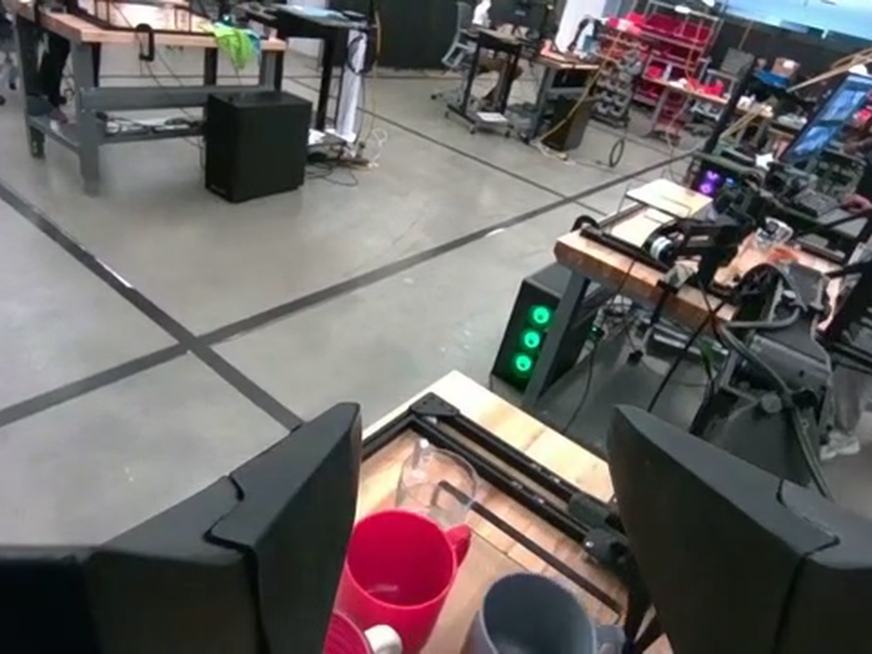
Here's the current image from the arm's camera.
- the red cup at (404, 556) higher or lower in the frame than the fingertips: lower
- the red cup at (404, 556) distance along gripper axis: 11.5 inches
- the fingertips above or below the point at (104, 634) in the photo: above
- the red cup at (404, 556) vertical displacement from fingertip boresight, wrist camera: down: 11.1 inches
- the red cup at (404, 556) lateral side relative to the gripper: left
